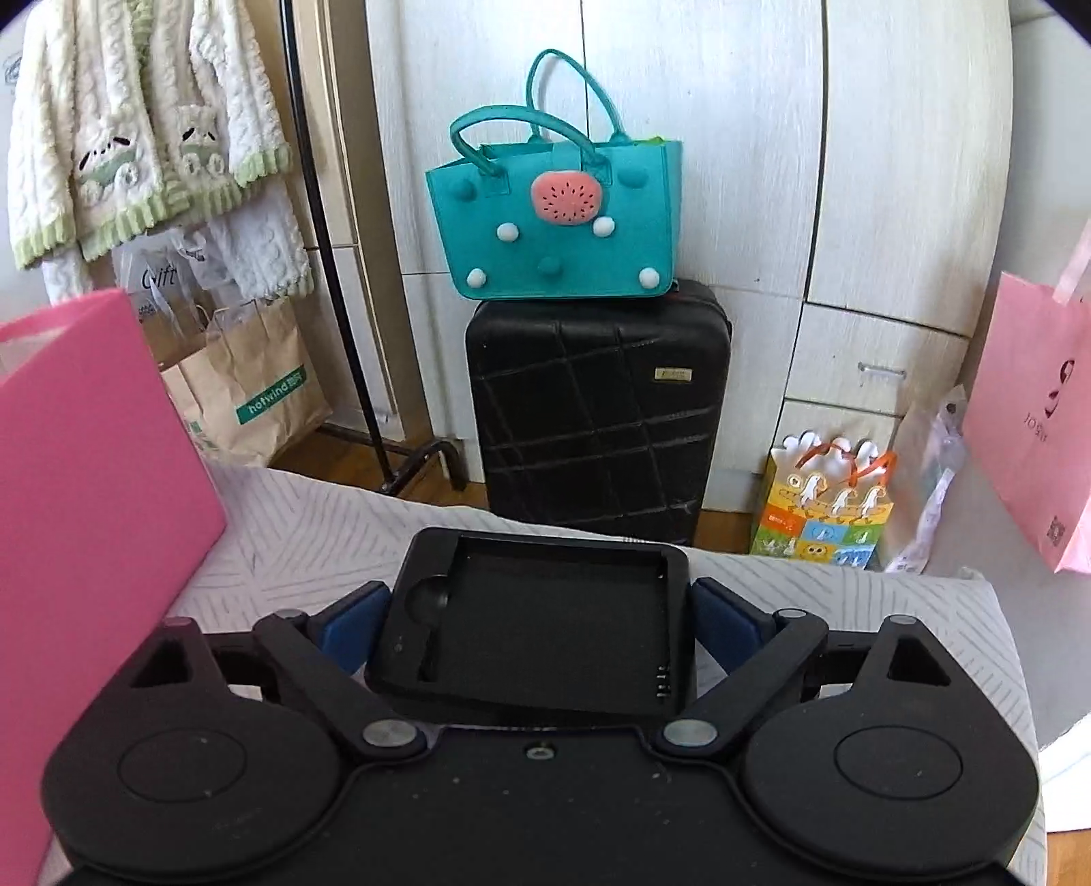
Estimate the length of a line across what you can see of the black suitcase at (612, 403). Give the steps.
Actual size ≈ 34.5 cm
Edge pixels: (472, 389), (718, 415)
Size in the image = √((718 − 472)² + (415 − 389)²) = 247 px
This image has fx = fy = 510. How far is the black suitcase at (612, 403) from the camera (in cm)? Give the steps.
Depth = focal length × actual size / size in the image = 510 × 34.5 / 247 = 71.2 cm
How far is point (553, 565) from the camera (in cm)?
14.5
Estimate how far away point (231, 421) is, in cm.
91.4
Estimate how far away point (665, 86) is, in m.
0.559
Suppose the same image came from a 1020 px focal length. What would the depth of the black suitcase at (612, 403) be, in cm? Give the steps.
Depth = focal length × actual size / size in the image = 1020 × 34.5 / 247 = 142.5 cm
